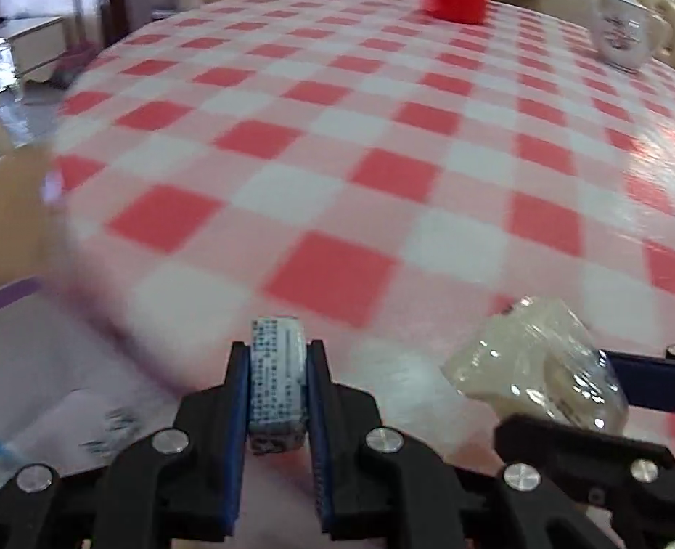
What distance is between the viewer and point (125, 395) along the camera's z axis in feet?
0.83

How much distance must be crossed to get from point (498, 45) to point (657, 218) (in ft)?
1.58

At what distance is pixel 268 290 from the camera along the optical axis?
0.22m

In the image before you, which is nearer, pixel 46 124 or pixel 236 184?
pixel 236 184

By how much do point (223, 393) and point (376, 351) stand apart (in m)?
0.11

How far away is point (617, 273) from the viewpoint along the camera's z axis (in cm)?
25.4

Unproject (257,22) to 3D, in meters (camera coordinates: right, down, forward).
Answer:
(-0.124, -0.418, 0.650)

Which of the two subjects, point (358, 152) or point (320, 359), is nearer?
point (320, 359)

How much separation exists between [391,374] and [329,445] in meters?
0.11

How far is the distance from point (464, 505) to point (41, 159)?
106.5 cm

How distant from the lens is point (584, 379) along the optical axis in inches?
5.17

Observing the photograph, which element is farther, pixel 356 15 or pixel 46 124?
pixel 46 124

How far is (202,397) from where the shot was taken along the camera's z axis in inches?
3.78

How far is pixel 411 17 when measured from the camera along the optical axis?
0.75 meters

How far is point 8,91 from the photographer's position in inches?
91.59

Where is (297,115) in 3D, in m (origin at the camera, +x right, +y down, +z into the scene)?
(-0.033, -0.138, 0.373)

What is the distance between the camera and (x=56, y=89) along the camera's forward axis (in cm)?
241.3

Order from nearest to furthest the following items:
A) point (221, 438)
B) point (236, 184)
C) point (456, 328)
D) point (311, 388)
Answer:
point (221, 438) → point (311, 388) → point (456, 328) → point (236, 184)

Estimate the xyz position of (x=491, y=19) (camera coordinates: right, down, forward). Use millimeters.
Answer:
(359, -553, 837)

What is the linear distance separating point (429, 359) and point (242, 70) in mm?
399

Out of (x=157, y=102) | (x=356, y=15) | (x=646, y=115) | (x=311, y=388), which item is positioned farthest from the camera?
(x=356, y=15)

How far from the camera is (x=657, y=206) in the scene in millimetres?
323

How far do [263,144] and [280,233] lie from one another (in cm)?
11.0
